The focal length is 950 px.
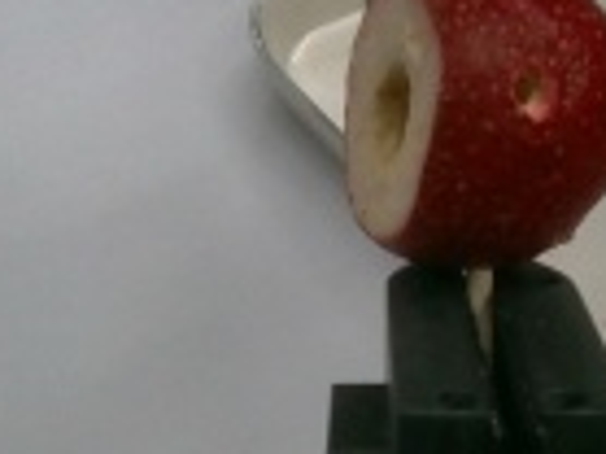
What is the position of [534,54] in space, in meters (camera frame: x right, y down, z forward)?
(0.021, -0.016, 0.086)

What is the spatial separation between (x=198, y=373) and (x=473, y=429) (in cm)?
12.0

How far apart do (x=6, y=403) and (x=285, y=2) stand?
0.119 metres

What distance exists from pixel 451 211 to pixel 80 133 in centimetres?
15.5

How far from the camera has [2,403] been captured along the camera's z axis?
185 millimetres

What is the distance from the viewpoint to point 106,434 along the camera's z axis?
7.15 inches

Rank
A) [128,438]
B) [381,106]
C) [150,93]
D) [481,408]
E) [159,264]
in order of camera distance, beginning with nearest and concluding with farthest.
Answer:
[481,408], [381,106], [128,438], [159,264], [150,93]

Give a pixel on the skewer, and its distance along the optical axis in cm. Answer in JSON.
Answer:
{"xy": [477, 290], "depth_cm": 9.9}

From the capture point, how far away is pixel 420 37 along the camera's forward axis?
0.091 meters

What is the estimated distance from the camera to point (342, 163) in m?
0.228

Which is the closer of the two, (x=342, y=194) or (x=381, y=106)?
(x=381, y=106)

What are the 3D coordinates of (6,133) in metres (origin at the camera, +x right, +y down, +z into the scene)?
(-0.069, -0.022, 0.229)

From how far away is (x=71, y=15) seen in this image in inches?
10.10

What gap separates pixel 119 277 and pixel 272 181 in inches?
1.68

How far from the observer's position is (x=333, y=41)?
0.824 feet

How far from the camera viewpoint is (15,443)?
7.08 inches

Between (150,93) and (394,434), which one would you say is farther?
(150,93)

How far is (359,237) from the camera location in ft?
0.702
